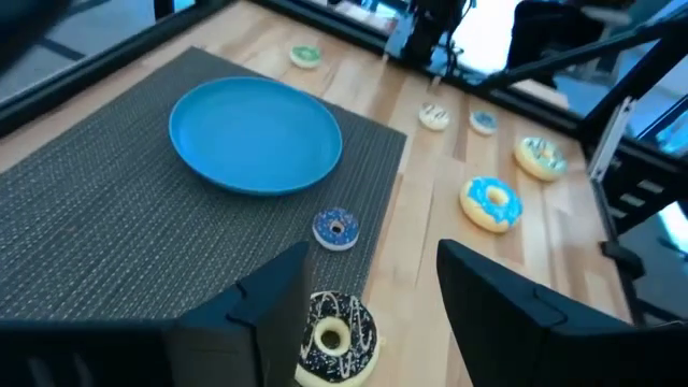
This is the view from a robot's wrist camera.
Measured in 3D, the distance from the dark brown donut seen at 334,338 to the point at 512,85 is 26 inches.
The distance from the camera to the dark brown donut seen at 334,338 is 12 inches.
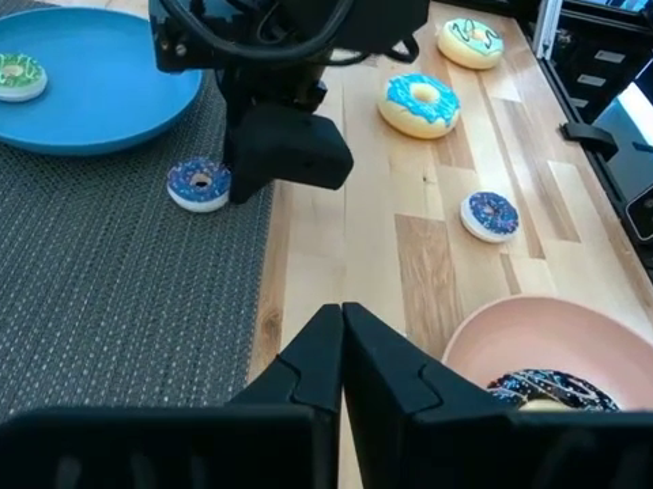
Measured in 3D, the distance from the point at 578,364 to the mat seen at 138,299 is 12 inches.
The distance from the camera to the mat seen at 138,299 is 11 inches.
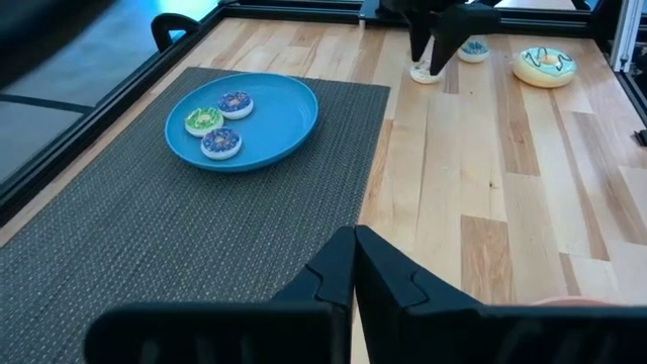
Measured in 3D, the distance from the point at 344,36 to the blue plate seen at 288,121 is 11 inches.
The distance from the camera to the blue plate seen at 288,121 is 17 inches.
